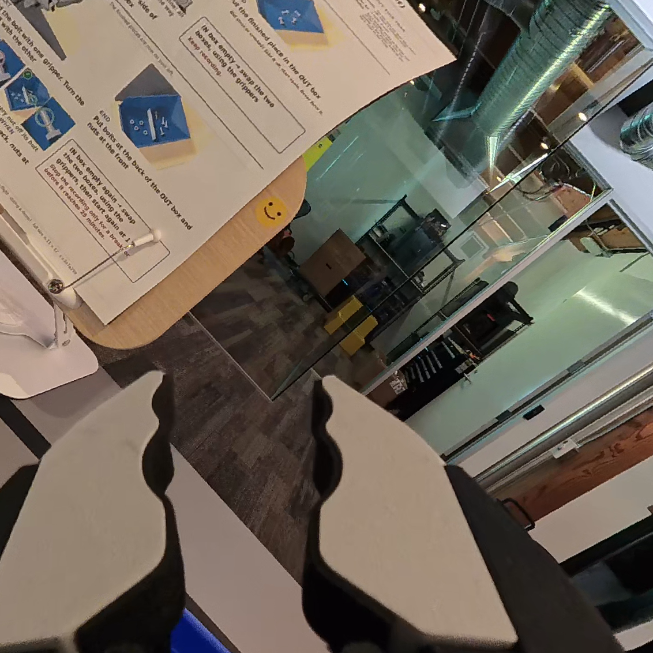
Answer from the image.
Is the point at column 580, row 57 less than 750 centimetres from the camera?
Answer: Yes
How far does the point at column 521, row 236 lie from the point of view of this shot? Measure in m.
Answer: Its depth is about 5.118 metres.
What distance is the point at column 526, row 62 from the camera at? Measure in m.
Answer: The depth is 4.460 metres.
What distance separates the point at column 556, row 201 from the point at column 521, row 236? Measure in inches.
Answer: Best guess: 17.6 inches.
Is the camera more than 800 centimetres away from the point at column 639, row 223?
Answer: No
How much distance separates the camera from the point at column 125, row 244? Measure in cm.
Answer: 37.4 centimetres.
